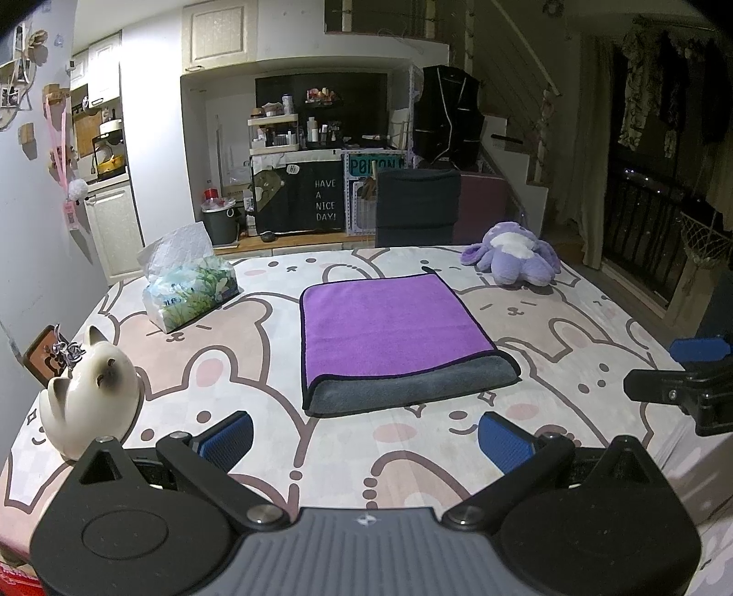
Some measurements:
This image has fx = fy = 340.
For this image, determine the depth of the point at 227,165.
[A] 2.21 m [B] 9.42 m [C] 4.56 m [D] 19.44 m
A
Of the two, the point at 134,161 and the point at 271,317, which one is farther back?
[A] the point at 134,161 [B] the point at 271,317
A
Please tell me the depth of the point at 273,267 as seen from the camera.
[A] 1.82 m [B] 2.82 m [C] 1.17 m [D] 0.75 m
D
Between the point at 423,85 and the point at 242,353, which is at greater depth?
[A] the point at 423,85 [B] the point at 242,353
A
How far is the point at 548,102 from where the picture was taken?
[A] 1.85 m [B] 3.72 m
A
